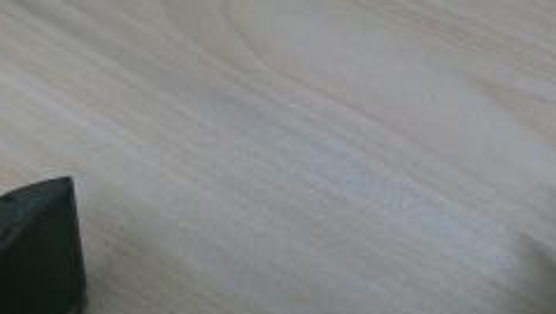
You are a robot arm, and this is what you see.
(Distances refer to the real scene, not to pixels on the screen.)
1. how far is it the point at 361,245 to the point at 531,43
about 2.8 in
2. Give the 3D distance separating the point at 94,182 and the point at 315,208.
about 1.9 in
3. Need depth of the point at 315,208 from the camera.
about 4.2 in
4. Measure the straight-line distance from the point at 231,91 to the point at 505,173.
about 2.5 in
